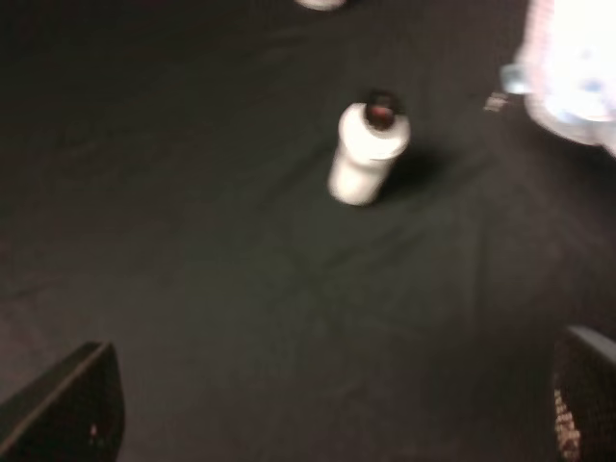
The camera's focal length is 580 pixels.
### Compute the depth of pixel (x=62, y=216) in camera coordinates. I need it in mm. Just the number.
489

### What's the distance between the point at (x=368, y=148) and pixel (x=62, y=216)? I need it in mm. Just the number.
265

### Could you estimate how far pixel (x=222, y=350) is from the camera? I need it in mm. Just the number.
470

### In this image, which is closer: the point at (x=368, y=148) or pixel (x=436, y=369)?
point at (x=368, y=148)

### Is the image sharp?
No, it's rather blurry.

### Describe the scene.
A small white cylindrical object with a dark top sits on a black surface. A pale, partly see-through object is cut off at the upper right, and a bit of another white object shows at the top edge. Dark gripper fingers are visible in the two lower corners.

